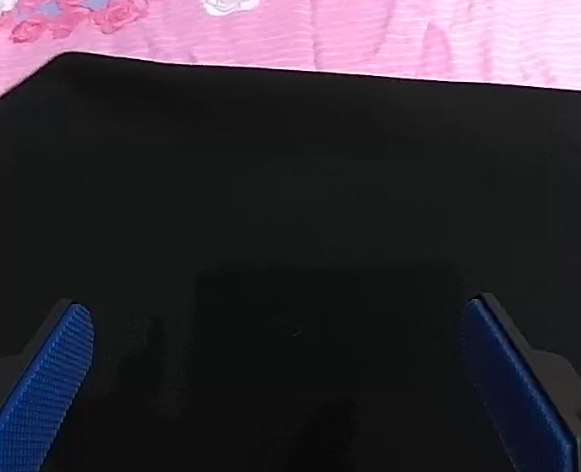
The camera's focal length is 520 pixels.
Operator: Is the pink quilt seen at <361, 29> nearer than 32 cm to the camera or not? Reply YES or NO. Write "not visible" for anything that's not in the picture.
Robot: YES
